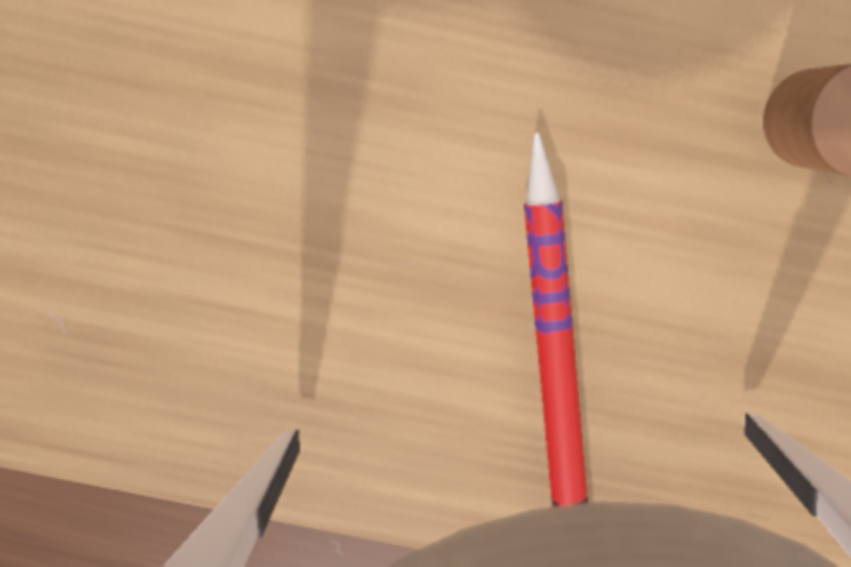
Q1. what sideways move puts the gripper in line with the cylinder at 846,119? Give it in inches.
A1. 1.9 right

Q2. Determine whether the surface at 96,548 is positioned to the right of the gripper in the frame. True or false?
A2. False.

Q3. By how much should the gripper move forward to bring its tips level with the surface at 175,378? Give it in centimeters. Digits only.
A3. 0.7

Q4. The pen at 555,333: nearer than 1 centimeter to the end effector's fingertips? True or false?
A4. False.

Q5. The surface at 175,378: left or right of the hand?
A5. left

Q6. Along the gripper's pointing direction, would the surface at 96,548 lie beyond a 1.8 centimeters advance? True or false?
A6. False.

